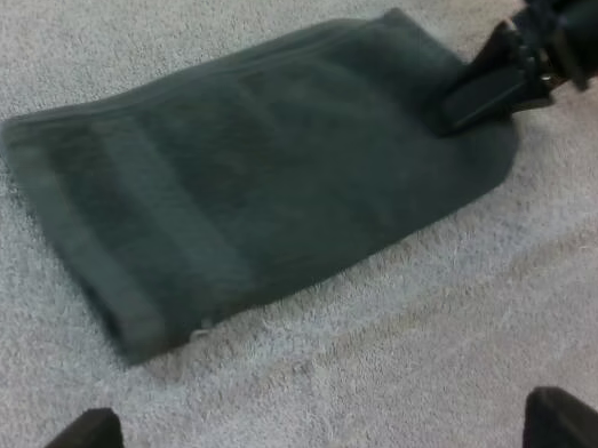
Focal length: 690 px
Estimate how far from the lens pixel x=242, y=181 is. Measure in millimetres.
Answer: 344 millimetres
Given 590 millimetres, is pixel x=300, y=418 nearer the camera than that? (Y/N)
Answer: Y
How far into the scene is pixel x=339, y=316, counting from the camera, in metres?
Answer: 0.333 metres
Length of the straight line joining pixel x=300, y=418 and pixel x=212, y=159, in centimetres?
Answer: 13.2 centimetres
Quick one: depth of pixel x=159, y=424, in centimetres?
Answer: 27.8 centimetres
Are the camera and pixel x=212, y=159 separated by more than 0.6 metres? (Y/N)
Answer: N
